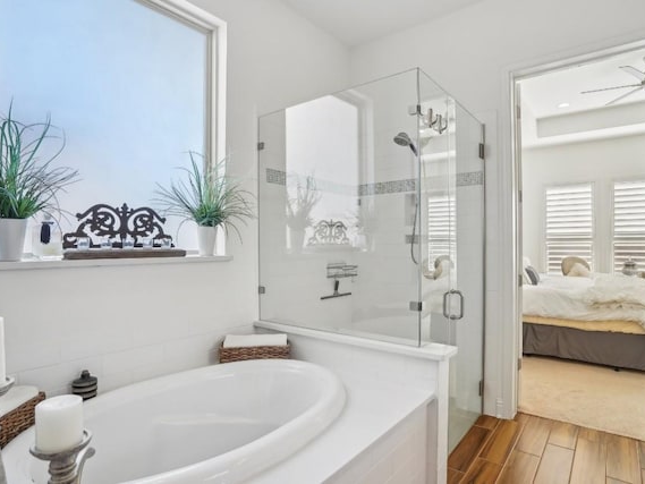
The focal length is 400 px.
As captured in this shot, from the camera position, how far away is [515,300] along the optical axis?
8.89ft

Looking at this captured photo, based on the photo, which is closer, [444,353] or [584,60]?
[444,353]

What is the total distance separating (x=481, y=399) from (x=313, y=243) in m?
1.61

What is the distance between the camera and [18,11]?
1.72 m

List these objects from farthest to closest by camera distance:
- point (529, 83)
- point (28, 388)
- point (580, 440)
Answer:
point (529, 83) > point (580, 440) > point (28, 388)

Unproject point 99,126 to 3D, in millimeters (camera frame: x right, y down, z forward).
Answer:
(-1071, -556, 1957)

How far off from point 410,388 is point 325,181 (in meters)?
1.35

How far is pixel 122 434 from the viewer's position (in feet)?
5.20

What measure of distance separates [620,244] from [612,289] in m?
2.94

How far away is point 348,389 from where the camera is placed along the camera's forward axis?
1862mm

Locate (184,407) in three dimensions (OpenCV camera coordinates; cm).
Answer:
(-63, 75, 184)

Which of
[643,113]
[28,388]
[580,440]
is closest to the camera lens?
[28,388]

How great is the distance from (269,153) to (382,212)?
82 centimetres

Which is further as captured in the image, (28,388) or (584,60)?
(584,60)

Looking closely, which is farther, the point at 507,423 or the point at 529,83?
the point at 529,83

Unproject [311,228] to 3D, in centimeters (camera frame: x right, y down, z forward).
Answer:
(-7, -9, 262)

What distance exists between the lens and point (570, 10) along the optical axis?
2471 mm

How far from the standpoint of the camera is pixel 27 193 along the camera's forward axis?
160cm

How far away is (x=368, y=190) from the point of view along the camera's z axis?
8.22 ft

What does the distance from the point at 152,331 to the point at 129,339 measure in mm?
114

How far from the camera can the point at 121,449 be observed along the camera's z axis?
5.11ft

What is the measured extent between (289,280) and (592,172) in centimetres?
616

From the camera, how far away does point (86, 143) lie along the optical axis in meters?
1.91
